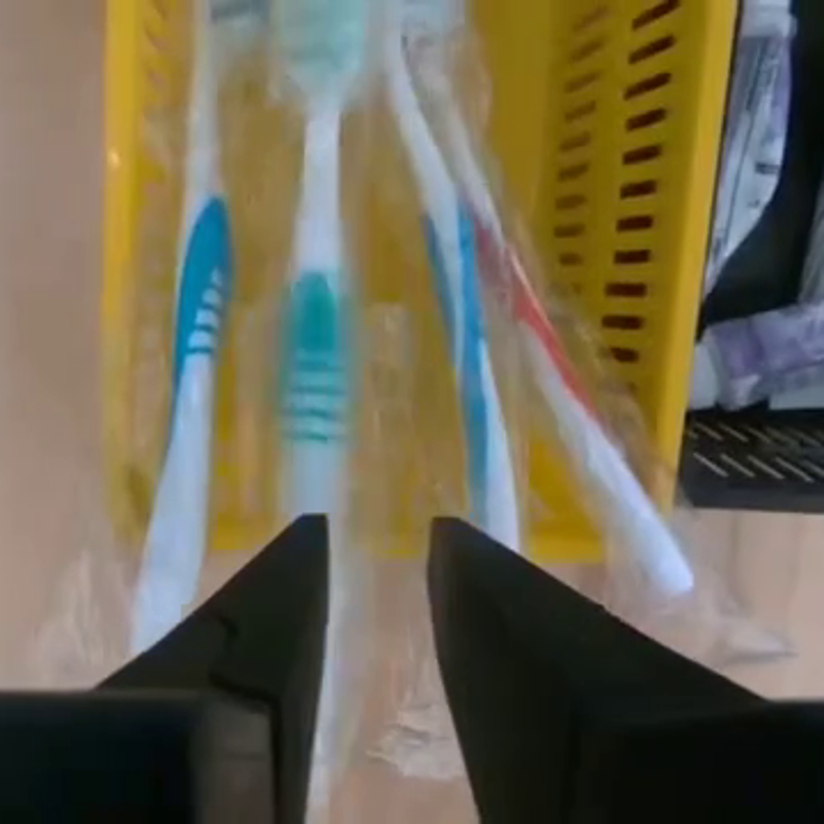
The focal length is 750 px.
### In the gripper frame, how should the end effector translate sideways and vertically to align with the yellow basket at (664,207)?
Right 5.7 cm; up 4.3 cm.

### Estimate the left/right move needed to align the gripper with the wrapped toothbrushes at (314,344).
Left 1.2 cm.

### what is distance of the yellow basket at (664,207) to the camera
14.7 cm.

